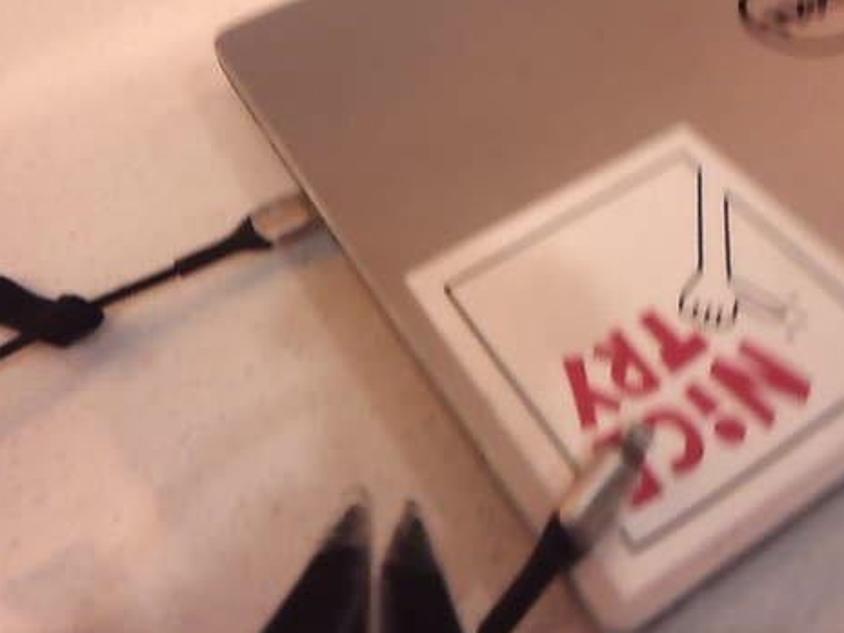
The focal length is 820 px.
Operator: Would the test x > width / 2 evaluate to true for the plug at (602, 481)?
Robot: yes
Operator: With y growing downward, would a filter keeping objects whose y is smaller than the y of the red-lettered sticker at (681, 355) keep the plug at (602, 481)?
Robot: no
